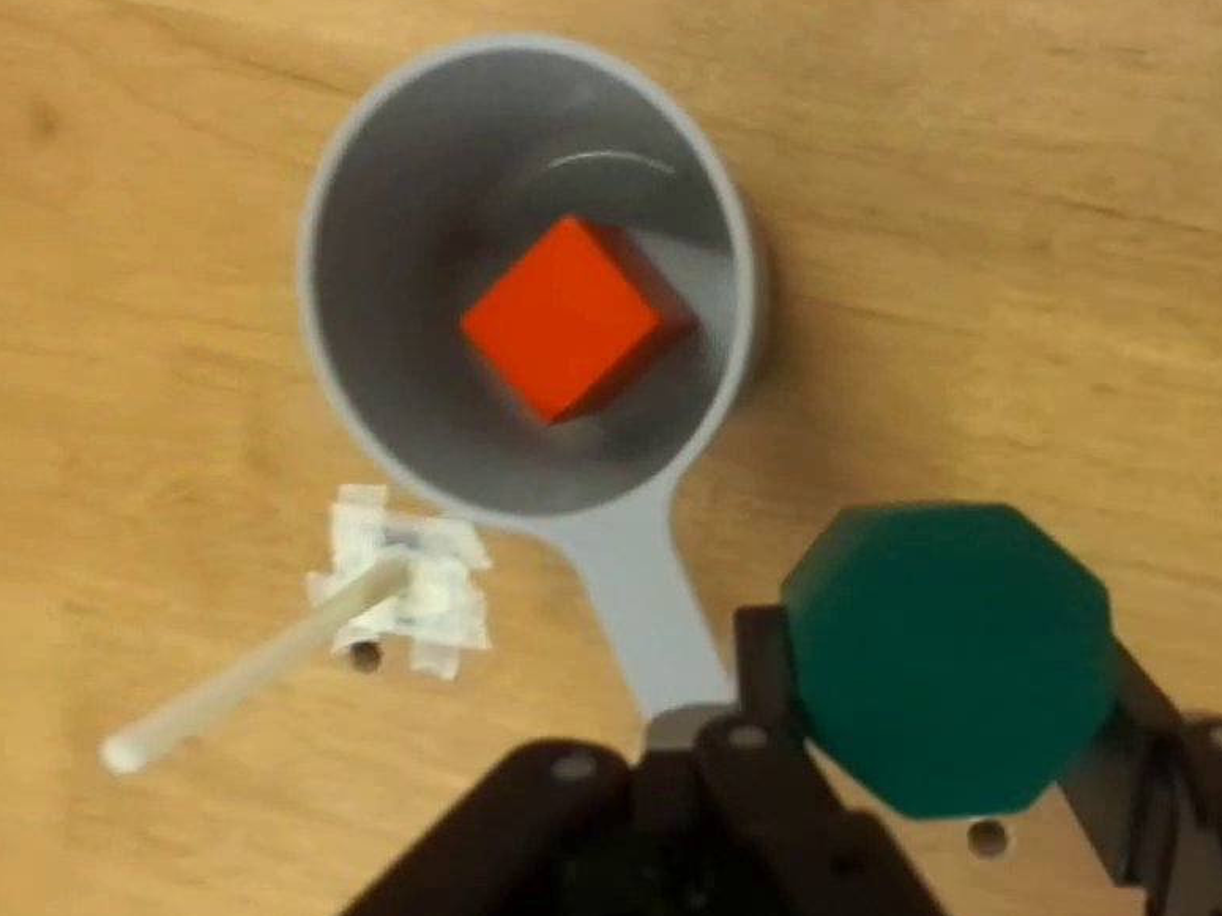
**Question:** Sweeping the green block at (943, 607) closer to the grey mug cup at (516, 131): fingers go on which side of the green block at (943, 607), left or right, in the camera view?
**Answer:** Right

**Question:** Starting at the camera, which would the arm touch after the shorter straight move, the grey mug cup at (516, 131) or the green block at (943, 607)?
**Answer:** The green block

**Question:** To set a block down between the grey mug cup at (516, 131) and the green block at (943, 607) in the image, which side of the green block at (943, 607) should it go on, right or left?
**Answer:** Left

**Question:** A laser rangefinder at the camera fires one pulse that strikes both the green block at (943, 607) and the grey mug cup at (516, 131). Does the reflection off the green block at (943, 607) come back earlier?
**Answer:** Yes

